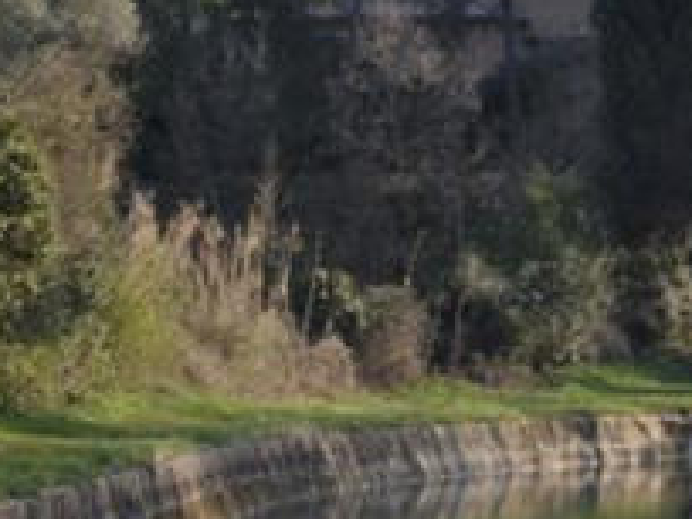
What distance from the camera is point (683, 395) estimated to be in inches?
2882

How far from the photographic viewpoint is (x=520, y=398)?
68826mm

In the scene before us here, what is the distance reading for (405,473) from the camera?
194 feet

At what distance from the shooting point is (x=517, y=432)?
210 ft

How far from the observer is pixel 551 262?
75.7 meters

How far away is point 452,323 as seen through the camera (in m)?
74.8

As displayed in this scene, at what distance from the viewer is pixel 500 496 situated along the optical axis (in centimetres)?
5767

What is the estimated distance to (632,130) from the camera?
8008 centimetres

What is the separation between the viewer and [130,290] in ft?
192
